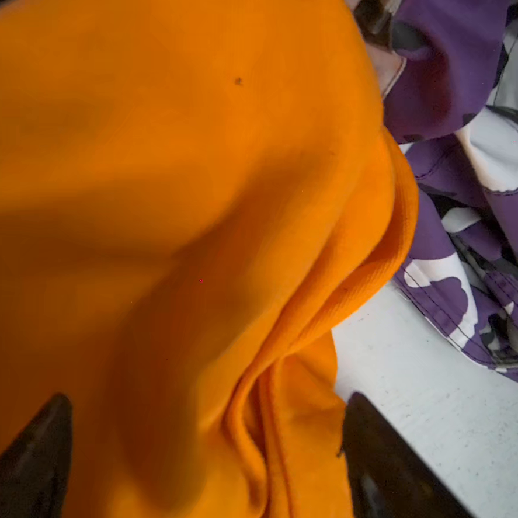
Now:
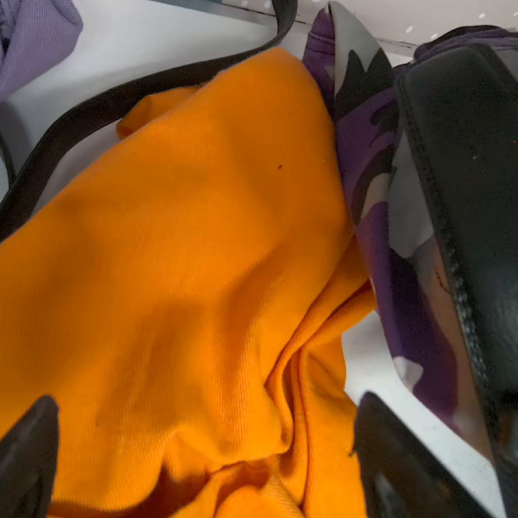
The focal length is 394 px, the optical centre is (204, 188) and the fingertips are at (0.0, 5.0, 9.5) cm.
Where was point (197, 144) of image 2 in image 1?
[67, 56]
